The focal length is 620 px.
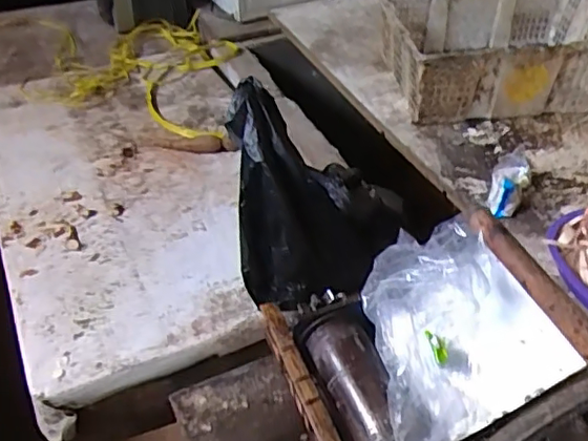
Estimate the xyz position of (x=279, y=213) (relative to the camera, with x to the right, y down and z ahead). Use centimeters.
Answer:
(-1.9, -1.0, 84.8)

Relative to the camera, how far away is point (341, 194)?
2.590ft

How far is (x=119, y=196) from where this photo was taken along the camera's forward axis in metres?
1.11

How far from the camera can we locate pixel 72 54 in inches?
59.49

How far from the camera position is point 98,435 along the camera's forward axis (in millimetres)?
876

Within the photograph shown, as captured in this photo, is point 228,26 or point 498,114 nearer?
point 498,114

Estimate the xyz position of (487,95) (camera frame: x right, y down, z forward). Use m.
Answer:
(0.380, -0.246, 1.198)

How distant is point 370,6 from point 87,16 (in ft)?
2.54

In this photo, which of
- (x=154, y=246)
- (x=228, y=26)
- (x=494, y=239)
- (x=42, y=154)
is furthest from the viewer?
(x=228, y=26)

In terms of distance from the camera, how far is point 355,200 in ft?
2.67

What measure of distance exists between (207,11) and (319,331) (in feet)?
4.37

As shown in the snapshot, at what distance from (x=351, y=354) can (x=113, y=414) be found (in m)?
0.45

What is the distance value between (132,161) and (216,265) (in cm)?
33.6

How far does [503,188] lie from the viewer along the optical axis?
0.99 metres

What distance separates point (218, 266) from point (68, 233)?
0.26m

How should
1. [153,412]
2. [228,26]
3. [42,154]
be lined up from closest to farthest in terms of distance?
[153,412]
[42,154]
[228,26]

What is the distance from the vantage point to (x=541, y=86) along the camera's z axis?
1.20m

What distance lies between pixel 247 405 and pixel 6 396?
101.5cm

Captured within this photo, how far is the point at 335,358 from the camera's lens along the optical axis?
552 millimetres

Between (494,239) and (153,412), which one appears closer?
(494,239)

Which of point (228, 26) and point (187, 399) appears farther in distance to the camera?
point (228, 26)

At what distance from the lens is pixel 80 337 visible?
34.73 inches

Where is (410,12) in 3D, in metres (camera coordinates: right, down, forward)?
(0.260, -0.467, 1.362)
